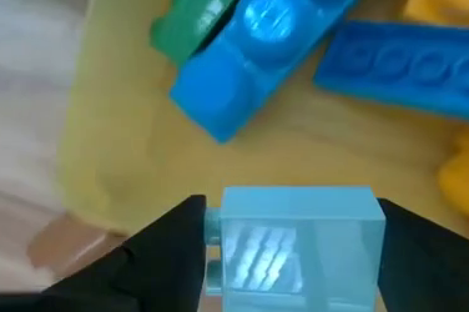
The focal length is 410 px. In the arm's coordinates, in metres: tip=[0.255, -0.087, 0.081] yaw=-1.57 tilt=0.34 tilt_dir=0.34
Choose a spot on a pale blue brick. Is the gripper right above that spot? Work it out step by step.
Pale blue brick: at (297, 255)
Where the gripper would land: (290, 213)
Gap right in the image: about 0.002 m
Gap up in the image: about -0.007 m
Image right, in the arm's axes = (cos(yaw), sin(yaw)) = (cos(-1.57), sin(-1.57)) = (0.001, -1.000)
Image up, in the arm's axes = (-sin(yaw), cos(yaw)) = (1.000, 0.001)
Move = gap right * image right + gap up * image up = 0.002 * (0.001, -1.000) + (-0.007) * (1.000, 0.001) = (-0.007, -0.002) m
Goal = tip + move = (0.255, -0.087) + (-0.007, -0.002) = (0.248, -0.089) m
Length of the move = sqrt((-0.007)^2 + (-0.002)^2) = 0.007 m
Lined up (within 0.02 m)? 0.007 < 0.02, so yes
